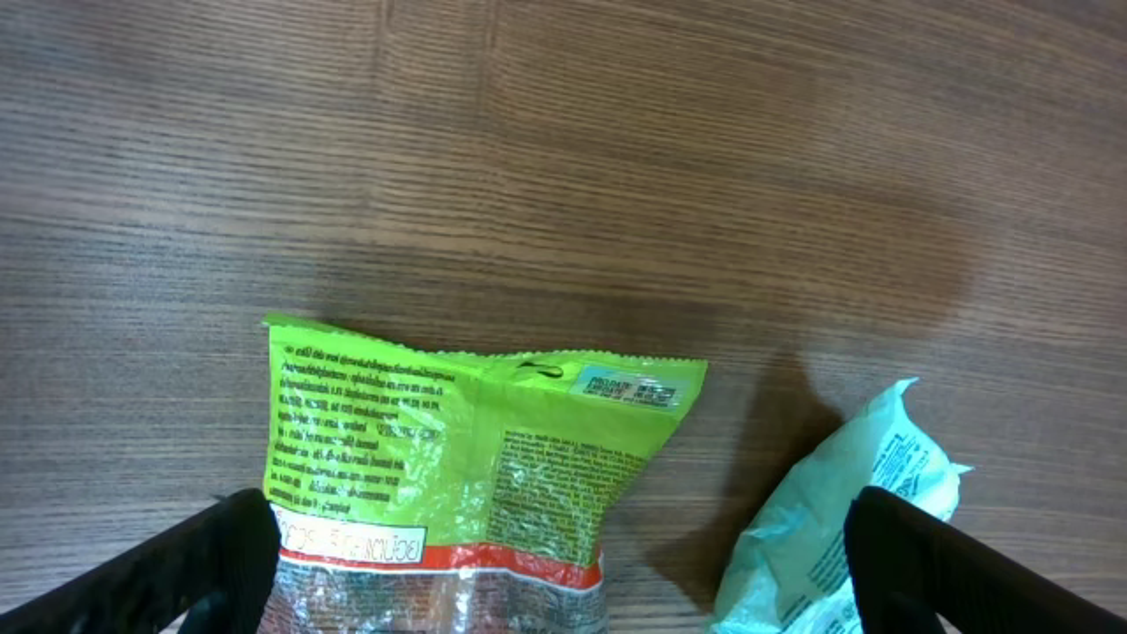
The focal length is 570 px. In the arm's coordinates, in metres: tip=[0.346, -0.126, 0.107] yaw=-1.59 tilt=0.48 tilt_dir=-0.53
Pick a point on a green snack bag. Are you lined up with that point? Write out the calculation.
Green snack bag: at (455, 458)
Going straight down, the gripper lands at: (492, 412)
Error right in the image ≈ -0.012 m
Error up in the image ≈ -0.014 m
Image right, in the arm's axes = (cos(yaw), sin(yaw)) = (cos(-1.59), sin(-1.59)) = (-0.019, -1.000)
Image up, in the arm's axes = (-sin(yaw), cos(yaw)) = (1.000, -0.019)
Move = error right × image right + error up × image up = -0.012 × (-0.019, -1.000) + (-0.014) × (1.000, -0.019) = (-0.014, 0.012) m
New position = tip + move = (0.346, -0.126) + (-0.014, 0.012) = (0.332, -0.114) m
Length of the move = √((-0.014)² + 0.012²) = 0.018 m
Lined up (within 0.02 m)? 0.018 < 0.02, so yes
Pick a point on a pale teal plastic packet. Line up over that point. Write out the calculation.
Pale teal plastic packet: at (784, 587)
Going straight down, the gripper lands at: (492, 412)
Error right in the image ≈ 0.110 m
Error up in the image ≈ -0.072 m
Image right, in the arm's axes = (cos(yaw), sin(yaw)) = (cos(-1.59), sin(-1.59)) = (-0.019, -1.000)
Image up, in the arm's axes = (-sin(yaw), cos(yaw)) = (1.000, -0.019)
Move = error right × image right + error up × image up = 0.110 × (-0.019, -1.000) + (-0.072) × (1.000, -0.019) = (-0.074, -0.109) m
New position = tip + move = (0.346, -0.126) + (-0.074, -0.109) = (0.272, -0.235) m
Length of the move = √((-0.074)² + (-0.109)²) = 0.132 m
Lined up to begin with (within 0.02 m)? 0.132 ≥ 0.02, so no
